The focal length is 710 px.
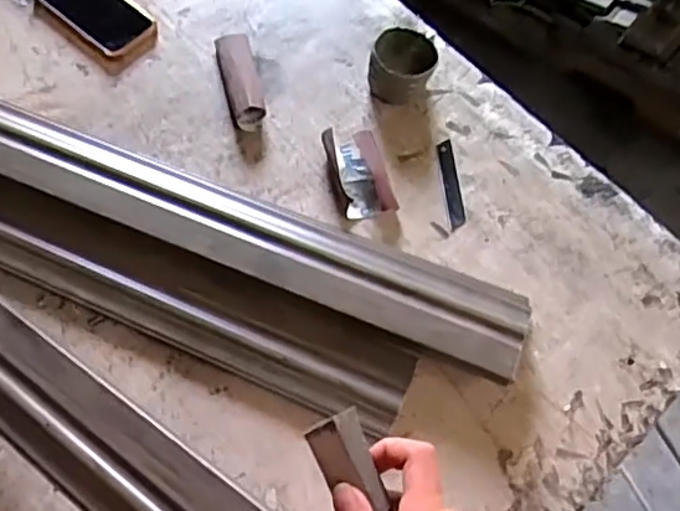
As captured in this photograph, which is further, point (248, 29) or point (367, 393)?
point (248, 29)

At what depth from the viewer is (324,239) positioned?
25.61 inches

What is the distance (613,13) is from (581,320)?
1157mm

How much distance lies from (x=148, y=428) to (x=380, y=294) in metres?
0.229

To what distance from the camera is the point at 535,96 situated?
2.077 metres

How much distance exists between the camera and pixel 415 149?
0.741 meters

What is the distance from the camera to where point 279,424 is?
606mm

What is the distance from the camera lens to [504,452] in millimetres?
611

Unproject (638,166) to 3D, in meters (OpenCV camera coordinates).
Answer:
(0.804, -0.239, 1.909)

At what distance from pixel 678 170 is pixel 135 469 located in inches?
67.04

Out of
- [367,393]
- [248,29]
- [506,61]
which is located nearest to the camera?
[367,393]

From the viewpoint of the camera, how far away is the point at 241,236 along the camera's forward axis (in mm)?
637

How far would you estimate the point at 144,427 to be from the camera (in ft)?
1.574

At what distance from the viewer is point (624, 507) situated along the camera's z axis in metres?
1.424

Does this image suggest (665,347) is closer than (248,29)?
Yes

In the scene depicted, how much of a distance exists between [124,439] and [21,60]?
482 mm

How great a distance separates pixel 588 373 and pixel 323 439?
0.327 m

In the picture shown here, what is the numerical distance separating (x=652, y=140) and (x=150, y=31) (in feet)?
4.784

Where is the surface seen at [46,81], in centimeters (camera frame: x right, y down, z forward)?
(-31.3, -18.6, 75.6)

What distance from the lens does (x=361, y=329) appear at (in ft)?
2.040

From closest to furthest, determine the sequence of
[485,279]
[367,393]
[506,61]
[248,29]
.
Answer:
[367,393] → [485,279] → [248,29] → [506,61]

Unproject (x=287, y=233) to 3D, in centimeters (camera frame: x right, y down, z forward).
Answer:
(-4.8, -2.0, 64.8)
